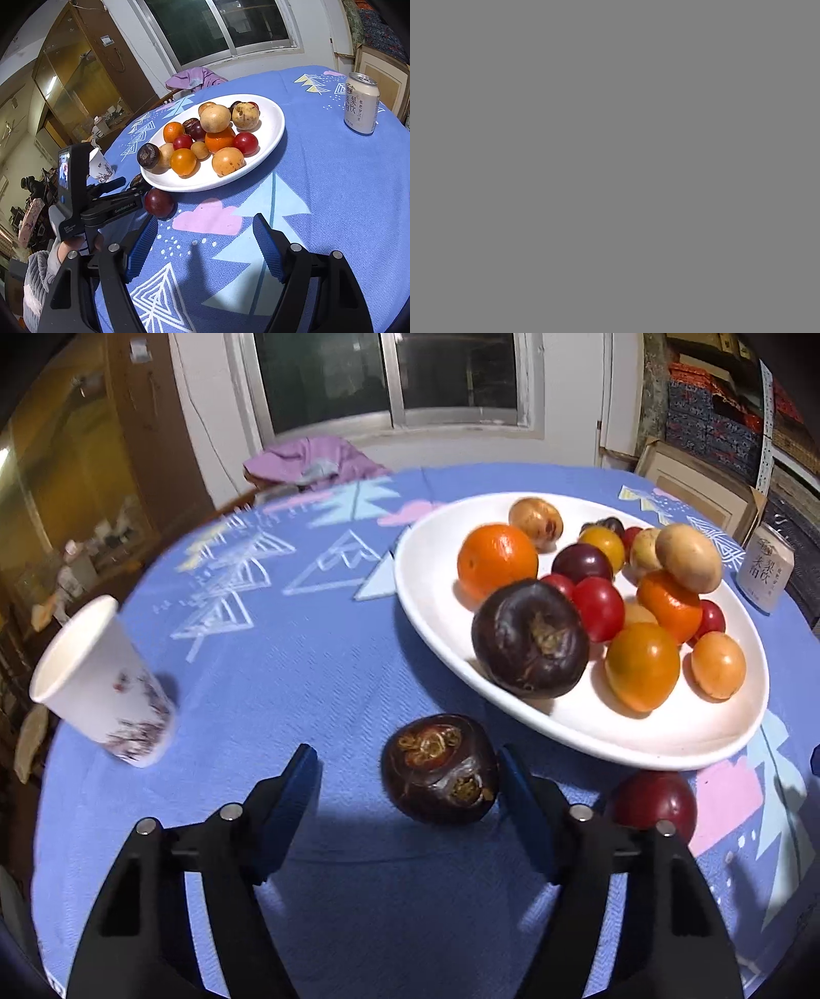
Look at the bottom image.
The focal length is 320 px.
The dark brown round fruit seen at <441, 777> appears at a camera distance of 9.9 cm.
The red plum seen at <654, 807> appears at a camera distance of 7.2 cm.
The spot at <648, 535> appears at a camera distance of 15.9 cm.
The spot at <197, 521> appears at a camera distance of 86.1 cm.
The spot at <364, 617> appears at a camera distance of 19.2 cm.
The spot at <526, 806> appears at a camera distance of 8.1 cm.
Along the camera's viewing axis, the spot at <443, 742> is 10.7 cm out.
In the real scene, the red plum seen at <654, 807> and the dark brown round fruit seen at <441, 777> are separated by 7.5 cm, point to point.
